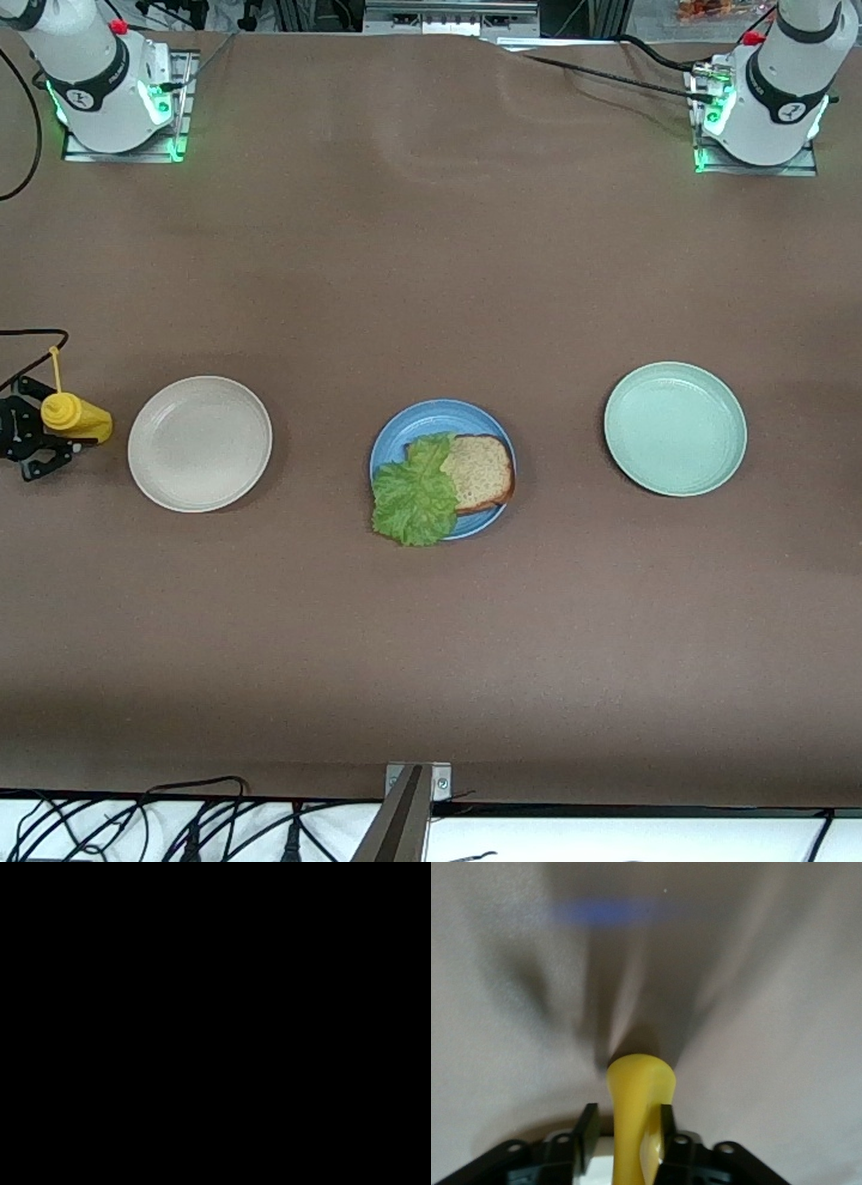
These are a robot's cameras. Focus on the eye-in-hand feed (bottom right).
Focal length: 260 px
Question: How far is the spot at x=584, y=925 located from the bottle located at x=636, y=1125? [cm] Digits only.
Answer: 10.4

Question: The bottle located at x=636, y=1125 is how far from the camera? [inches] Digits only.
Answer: 5.6

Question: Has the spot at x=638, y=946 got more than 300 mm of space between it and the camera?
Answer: Nope.

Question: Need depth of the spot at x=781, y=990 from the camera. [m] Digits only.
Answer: 0.154

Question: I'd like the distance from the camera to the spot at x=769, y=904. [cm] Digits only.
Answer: 11.7

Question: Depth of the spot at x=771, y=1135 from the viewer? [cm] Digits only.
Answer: 30.8

